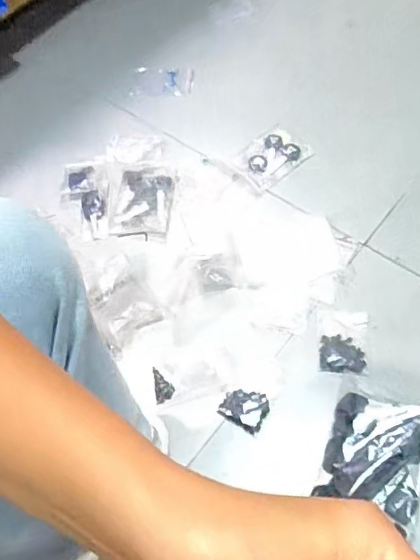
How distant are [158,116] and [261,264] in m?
0.466

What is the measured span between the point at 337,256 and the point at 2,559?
561mm

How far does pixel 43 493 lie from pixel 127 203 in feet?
2.238

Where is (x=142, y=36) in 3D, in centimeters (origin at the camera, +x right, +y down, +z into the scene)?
(-13.6, -49.3, 104.0)

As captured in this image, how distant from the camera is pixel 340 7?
1.106m

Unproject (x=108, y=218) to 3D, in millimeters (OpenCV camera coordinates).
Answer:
(-162, -99, 819)

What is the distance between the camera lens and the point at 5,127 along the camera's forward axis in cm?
108.1

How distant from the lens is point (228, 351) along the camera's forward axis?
0.682m

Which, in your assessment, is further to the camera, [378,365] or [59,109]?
[59,109]

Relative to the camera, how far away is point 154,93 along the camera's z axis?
38.93 inches

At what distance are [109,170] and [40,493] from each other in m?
0.746

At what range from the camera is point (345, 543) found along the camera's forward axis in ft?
0.535

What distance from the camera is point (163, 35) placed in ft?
3.362

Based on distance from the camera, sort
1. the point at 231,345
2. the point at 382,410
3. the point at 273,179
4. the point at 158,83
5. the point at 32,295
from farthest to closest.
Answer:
the point at 158,83 → the point at 273,179 → the point at 231,345 → the point at 382,410 → the point at 32,295

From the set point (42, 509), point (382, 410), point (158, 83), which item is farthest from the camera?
point (158, 83)

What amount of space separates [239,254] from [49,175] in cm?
36.1

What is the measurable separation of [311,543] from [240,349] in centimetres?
52.2

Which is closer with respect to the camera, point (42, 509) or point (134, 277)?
point (42, 509)

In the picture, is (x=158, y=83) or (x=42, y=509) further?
(x=158, y=83)

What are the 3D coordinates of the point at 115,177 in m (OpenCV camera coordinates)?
(-0.159, -0.172, 0.856)

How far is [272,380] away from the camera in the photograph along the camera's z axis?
65.2cm

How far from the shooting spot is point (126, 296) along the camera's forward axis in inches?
29.09

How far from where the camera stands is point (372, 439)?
58.3cm
